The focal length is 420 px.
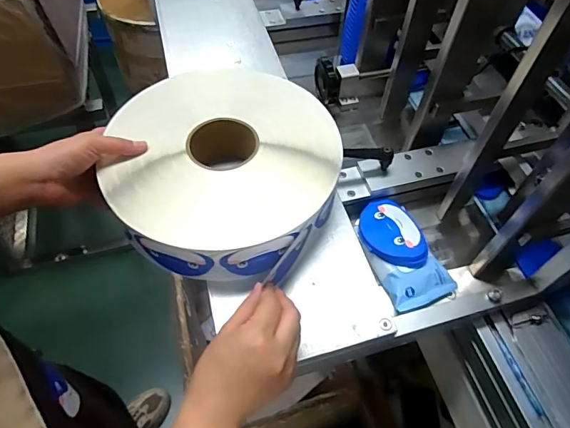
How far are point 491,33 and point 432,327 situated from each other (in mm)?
418

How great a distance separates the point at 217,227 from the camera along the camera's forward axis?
0.43 metres

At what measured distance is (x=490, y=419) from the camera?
1.721 ft

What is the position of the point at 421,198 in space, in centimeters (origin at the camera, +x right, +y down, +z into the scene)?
(19.2, -2.3, 59.3)

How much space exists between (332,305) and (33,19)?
757 mm

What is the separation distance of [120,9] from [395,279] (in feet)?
4.76

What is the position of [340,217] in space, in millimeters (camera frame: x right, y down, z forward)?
(69, 3, 520)

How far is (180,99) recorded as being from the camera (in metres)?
0.52

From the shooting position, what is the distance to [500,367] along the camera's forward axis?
1.602 ft

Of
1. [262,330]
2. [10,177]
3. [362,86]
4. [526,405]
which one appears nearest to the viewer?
[262,330]

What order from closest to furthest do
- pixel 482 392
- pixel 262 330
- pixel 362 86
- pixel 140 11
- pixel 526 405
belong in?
pixel 262 330 < pixel 526 405 < pixel 482 392 < pixel 362 86 < pixel 140 11

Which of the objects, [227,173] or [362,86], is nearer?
[227,173]

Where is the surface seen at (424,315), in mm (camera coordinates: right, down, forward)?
(154, 110, 474)

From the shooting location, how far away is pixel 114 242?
1.54m

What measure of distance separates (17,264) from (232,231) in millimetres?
1312

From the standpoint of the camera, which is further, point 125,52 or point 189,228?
point 125,52

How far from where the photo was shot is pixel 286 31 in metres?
0.77

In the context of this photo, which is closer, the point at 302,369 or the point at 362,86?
the point at 302,369

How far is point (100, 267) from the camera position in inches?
58.90

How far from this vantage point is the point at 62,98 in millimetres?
916

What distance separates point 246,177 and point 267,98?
0.12 meters

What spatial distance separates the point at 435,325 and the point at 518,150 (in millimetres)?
238

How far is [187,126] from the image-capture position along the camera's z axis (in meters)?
0.49
